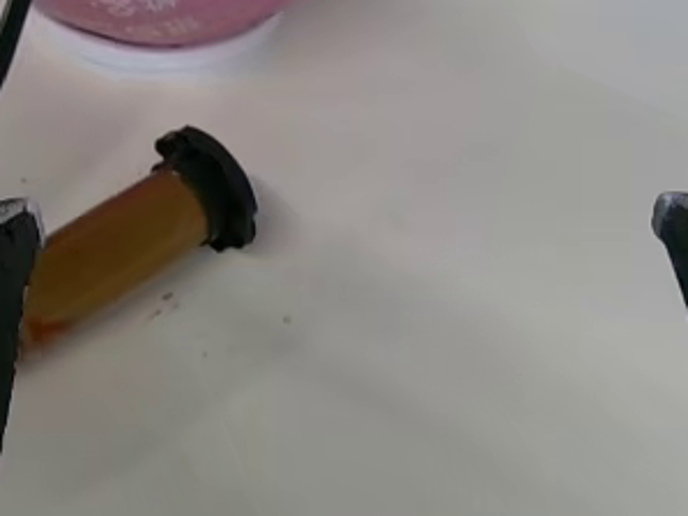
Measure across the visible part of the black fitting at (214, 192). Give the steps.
Actual size: about 4.5 cm
Endpoints: (170, 131), (250, 241)
Size in pixels = sqrt((250 - 170)^2 + (241 - 131)^2) = 136 px
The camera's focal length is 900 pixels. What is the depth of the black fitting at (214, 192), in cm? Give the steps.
Depth = focal length * actual size / size in pixels = 900 * 4.5 / 136 = 29.8 cm
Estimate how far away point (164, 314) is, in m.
0.290
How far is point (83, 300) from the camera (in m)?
0.264
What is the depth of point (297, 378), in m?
0.276
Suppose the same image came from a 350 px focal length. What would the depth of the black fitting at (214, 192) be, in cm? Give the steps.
Depth = focal length * actual size / size in pixels = 350 * 4.5 / 136 = 11.6 cm
